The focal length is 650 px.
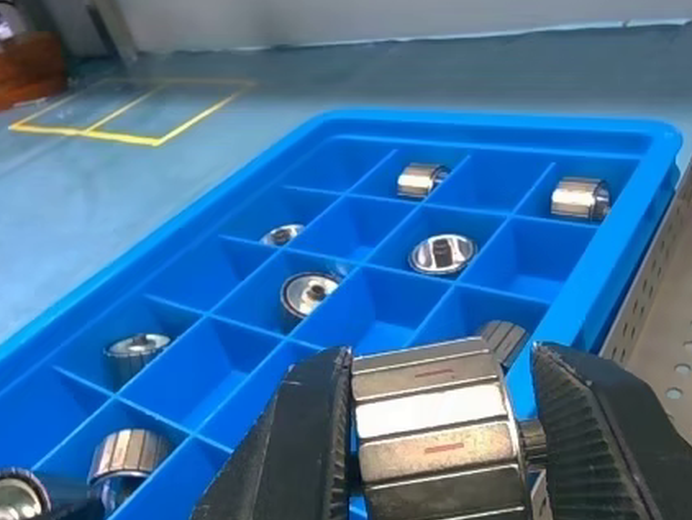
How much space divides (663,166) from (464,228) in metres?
0.096

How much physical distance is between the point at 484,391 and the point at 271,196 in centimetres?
31.7

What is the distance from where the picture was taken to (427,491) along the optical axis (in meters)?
0.085

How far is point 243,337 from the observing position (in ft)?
0.969

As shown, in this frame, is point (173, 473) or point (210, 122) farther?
point (210, 122)

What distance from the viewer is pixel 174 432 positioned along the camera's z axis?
9.87 inches

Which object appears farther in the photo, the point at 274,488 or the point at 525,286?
the point at 525,286

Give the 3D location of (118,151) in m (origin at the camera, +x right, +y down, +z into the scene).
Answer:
(-0.228, -0.108, 0.666)

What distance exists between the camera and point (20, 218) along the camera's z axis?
584 mm

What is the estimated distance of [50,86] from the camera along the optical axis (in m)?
0.917

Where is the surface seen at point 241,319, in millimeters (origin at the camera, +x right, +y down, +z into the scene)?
(-50, 29, 315)

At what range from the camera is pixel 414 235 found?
335 millimetres

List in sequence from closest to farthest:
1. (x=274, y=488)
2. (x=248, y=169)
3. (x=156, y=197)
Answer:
1. (x=274, y=488)
2. (x=248, y=169)
3. (x=156, y=197)

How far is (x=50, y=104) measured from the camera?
880mm

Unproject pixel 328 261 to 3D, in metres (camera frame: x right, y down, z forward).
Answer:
(-0.008, 0.001, 0.320)

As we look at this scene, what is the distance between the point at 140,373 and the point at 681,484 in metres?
0.247

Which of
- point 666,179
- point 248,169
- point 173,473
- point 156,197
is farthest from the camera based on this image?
point 156,197

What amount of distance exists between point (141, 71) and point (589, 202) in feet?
2.456

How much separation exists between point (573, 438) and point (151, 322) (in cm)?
28.5

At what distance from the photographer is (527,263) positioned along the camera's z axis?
31.9 centimetres

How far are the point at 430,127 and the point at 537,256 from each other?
11.7 cm

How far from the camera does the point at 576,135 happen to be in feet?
1.094

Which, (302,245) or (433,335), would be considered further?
(302,245)
